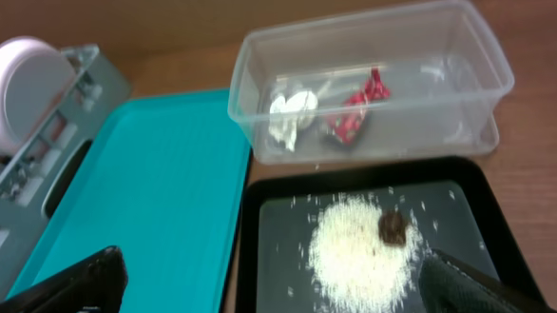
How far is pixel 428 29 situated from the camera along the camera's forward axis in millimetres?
446

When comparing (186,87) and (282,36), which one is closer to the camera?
(282,36)

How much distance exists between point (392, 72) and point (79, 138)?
1.771ft

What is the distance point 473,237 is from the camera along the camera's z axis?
1.089ft

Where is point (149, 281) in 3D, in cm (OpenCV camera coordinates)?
(-16.2, 15.6, 38.4)

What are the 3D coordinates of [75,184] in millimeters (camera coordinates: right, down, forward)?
(-336, 46, 500)

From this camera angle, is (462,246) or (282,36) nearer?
(462,246)

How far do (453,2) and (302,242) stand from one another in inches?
14.70

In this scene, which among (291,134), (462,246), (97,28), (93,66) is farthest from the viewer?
(97,28)

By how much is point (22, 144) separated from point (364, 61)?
540mm

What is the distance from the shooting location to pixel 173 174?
1.572 ft

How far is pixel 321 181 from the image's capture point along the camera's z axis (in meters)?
0.384

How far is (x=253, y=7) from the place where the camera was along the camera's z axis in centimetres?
60.9

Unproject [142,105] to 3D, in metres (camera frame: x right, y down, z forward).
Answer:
(-0.266, -0.100, 0.591)

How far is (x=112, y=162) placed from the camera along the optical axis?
0.527 metres

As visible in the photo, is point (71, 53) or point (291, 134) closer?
point (291, 134)

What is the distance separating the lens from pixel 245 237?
0.370 metres

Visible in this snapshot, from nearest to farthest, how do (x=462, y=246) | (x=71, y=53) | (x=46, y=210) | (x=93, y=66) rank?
(x=462, y=246) → (x=46, y=210) → (x=93, y=66) → (x=71, y=53)

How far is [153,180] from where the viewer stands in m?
0.482

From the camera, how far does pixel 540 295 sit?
0.854 ft

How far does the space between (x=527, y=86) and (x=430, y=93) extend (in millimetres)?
125

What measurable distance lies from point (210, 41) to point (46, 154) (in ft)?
1.281

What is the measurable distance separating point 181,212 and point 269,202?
129 millimetres
